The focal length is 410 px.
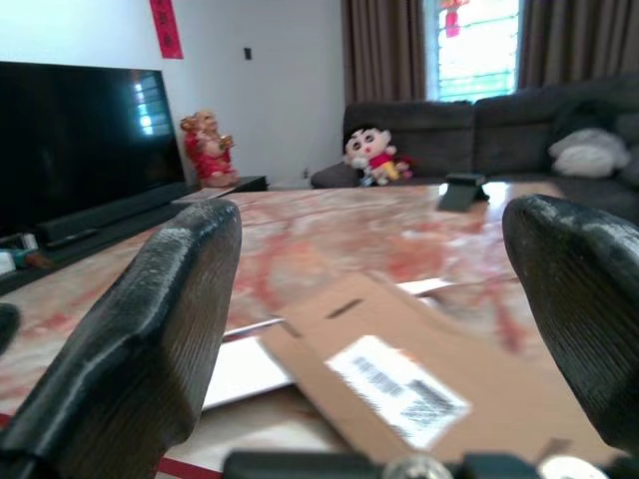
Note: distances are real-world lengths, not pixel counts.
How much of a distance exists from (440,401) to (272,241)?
1.592 ft

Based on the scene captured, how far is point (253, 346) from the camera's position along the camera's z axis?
360 millimetres

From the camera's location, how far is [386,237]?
678 mm

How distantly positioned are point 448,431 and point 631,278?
239mm

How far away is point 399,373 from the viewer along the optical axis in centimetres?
30.6

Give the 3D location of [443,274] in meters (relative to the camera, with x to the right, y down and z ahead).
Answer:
(0.160, 0.052, 0.518)

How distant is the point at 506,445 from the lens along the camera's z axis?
25.4cm

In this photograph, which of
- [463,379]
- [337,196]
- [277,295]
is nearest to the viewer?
[463,379]

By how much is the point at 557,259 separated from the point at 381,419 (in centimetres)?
23.3

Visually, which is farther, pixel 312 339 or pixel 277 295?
pixel 277 295

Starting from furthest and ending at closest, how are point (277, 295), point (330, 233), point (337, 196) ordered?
point (337, 196), point (330, 233), point (277, 295)

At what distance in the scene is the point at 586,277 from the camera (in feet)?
0.23

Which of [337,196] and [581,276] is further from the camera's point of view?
[337,196]

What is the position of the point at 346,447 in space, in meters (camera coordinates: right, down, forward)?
(0.019, 0.146, 0.277)

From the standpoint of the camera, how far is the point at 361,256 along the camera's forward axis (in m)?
0.61

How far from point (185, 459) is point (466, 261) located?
1.352 feet

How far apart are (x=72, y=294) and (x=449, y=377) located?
21.95 inches

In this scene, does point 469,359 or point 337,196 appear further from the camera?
point 337,196

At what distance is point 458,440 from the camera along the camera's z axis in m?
0.26

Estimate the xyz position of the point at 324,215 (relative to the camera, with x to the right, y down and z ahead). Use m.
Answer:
(0.013, -0.041, 0.857)

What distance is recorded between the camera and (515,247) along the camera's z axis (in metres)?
0.10

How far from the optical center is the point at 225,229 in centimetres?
8.4

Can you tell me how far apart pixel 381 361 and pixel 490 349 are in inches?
3.41
